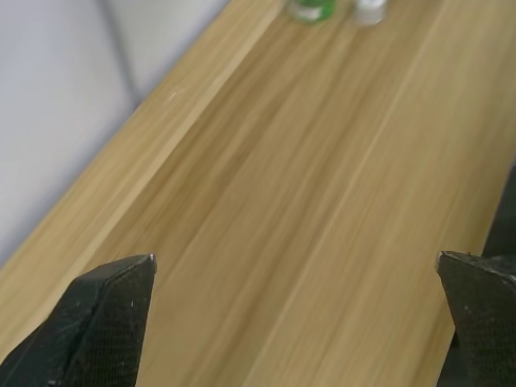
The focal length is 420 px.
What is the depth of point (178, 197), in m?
0.316
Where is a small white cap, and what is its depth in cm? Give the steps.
Pixel: (370, 1)
Endpoints: (355, 4), (385, 4)
Apparent size = 385 − 355 = 30 px
Real size ≈ 2.7 cm
Distance from the camera = focal length × real size ÷ apparent size = 420 × 2.7 ÷ 30 = 37.8 cm
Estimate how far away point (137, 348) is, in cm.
8.8
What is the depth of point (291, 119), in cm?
34.4
